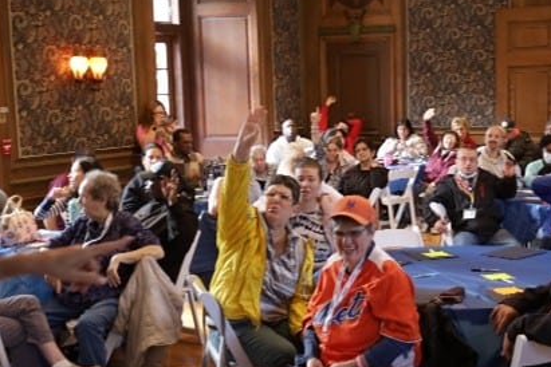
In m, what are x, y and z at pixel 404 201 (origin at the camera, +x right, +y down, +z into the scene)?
(1.13, 0.16, 7.60)

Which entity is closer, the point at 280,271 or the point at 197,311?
the point at 280,271

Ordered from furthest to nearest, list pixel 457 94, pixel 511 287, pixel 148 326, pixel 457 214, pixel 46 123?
pixel 457 94, pixel 46 123, pixel 457 214, pixel 148 326, pixel 511 287

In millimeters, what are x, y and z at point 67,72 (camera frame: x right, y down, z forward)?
(-1911, -1027, 8565)

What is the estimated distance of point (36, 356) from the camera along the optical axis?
15.8ft

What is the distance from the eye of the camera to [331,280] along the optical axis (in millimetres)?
3669

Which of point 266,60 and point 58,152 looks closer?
point 58,152

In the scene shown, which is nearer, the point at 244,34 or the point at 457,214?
the point at 457,214

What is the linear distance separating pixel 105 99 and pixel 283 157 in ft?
6.12

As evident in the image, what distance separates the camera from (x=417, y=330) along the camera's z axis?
3410 mm

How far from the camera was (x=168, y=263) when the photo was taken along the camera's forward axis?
572 centimetres

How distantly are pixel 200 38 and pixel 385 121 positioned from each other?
8.88 ft

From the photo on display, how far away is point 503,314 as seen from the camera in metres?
3.46

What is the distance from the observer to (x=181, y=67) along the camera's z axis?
39.2 ft

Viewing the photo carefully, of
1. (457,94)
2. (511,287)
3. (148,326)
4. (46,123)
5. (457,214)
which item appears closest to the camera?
(511,287)

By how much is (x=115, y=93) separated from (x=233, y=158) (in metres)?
5.33

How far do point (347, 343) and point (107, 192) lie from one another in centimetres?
207

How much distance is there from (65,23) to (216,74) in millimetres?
3509

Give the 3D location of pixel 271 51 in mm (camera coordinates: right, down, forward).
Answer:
(-33, -1723, 11660)

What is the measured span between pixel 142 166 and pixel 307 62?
4.14 meters

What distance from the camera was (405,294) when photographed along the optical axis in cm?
342

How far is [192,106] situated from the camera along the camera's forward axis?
39.6 feet

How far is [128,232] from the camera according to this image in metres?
4.99
